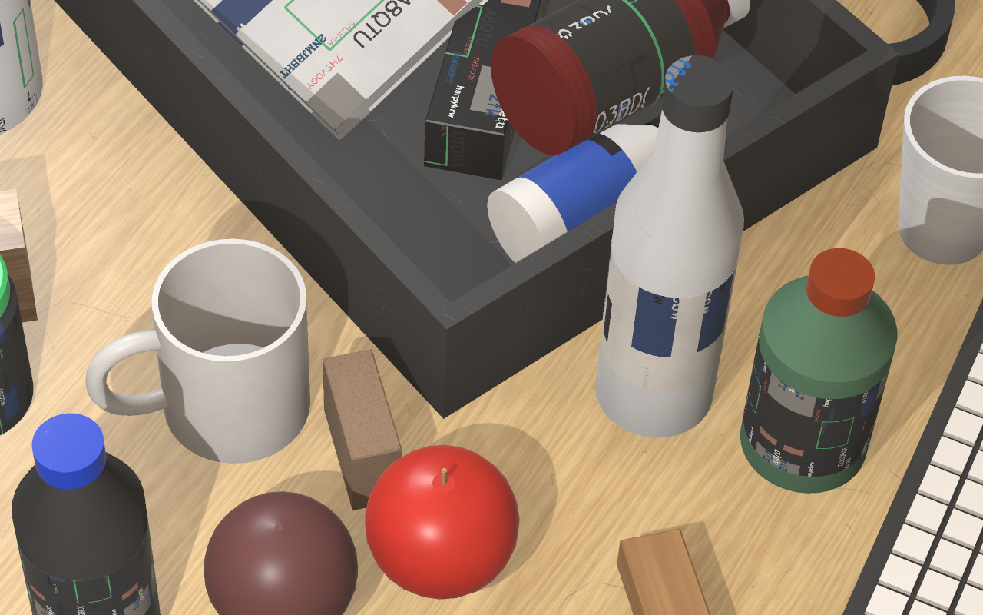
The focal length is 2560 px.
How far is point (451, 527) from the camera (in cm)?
117.2
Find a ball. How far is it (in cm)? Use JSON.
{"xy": [280, 559], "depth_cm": 115.1}
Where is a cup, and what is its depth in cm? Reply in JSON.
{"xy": [935, 187], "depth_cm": 130.0}
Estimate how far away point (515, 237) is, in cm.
132.5
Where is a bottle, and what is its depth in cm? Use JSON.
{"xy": [673, 263], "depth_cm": 117.0}
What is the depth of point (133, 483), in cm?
111.3
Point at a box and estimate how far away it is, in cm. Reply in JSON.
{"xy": [359, 422], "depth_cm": 122.5}
